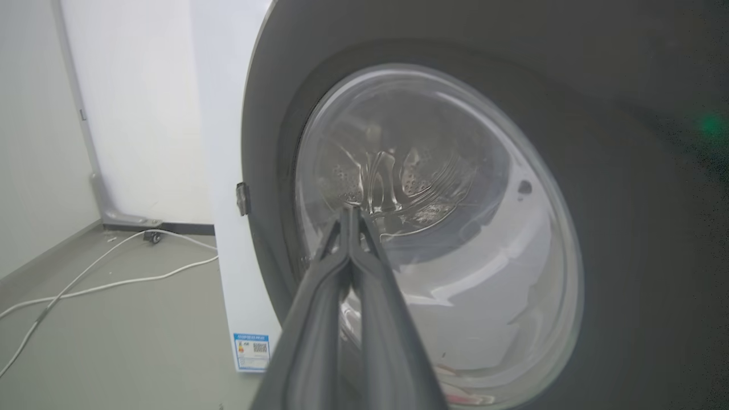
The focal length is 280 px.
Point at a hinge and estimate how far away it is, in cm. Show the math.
Pixel: (241, 188)
Opposite edges: (241, 182), (243, 215)
Span in the image = √((243 − 241)² + (215 − 182)²) = 33 px
True span ≈ 4.8 cm
Distance from the camera = focal length × true span / span in the image = 280 × 4.8 / 33 = 40.7 cm
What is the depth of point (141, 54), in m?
0.840
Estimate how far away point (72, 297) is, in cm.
78.1
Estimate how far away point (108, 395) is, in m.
0.552
